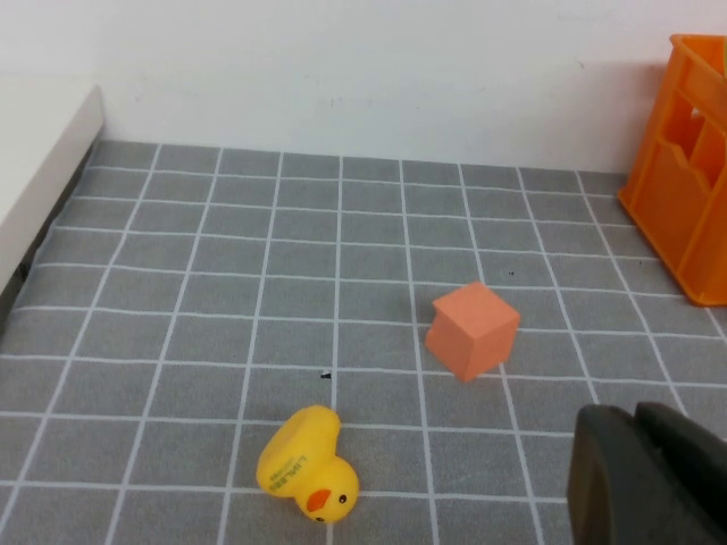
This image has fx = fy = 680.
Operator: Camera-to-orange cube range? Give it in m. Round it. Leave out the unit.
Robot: 0.37
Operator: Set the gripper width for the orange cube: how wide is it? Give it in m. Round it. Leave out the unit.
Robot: 0.06
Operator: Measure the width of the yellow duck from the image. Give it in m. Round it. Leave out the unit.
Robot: 0.05
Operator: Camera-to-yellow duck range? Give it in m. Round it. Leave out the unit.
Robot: 0.30
